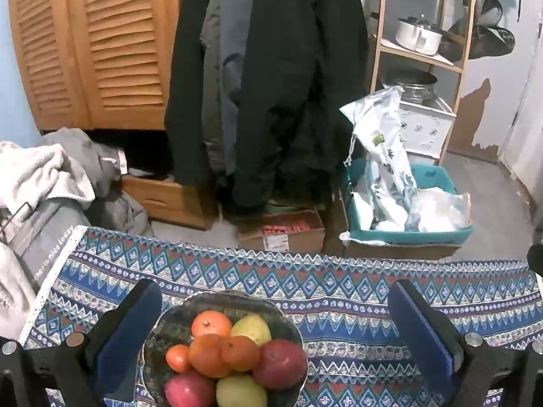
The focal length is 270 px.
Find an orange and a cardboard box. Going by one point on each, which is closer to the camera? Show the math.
Orange: at (239, 353), depth: about 29.3 cm
Cardboard box: at (298, 231), depth: about 83.8 cm
Compare the depths: 29.3 < 83.8
Closer: orange
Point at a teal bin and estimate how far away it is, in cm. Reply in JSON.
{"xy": [427, 177], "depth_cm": 78.0}
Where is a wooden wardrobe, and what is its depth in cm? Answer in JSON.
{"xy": [112, 5], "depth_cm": 49.2}
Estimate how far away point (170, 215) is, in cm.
98.5
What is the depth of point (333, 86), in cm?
57.3
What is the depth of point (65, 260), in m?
0.46
